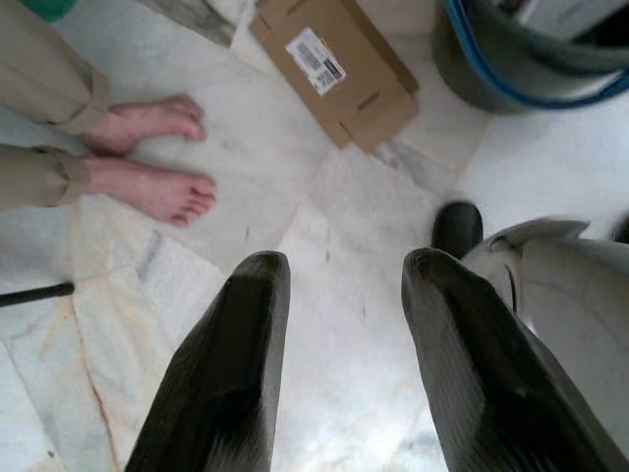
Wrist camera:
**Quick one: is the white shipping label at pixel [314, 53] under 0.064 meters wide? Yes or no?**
Yes

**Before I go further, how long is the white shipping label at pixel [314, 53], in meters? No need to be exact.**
~0.09 meters

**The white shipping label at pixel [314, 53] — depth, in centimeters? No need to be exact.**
~61 centimeters

